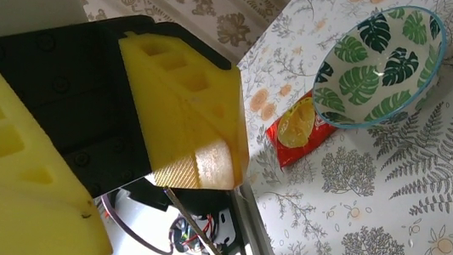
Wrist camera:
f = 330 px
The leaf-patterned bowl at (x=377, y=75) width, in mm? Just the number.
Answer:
121
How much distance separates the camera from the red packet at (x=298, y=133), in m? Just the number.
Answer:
0.39
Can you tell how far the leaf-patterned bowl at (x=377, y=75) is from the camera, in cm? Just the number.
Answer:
34
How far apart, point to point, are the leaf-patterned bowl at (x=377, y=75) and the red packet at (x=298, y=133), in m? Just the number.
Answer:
0.10
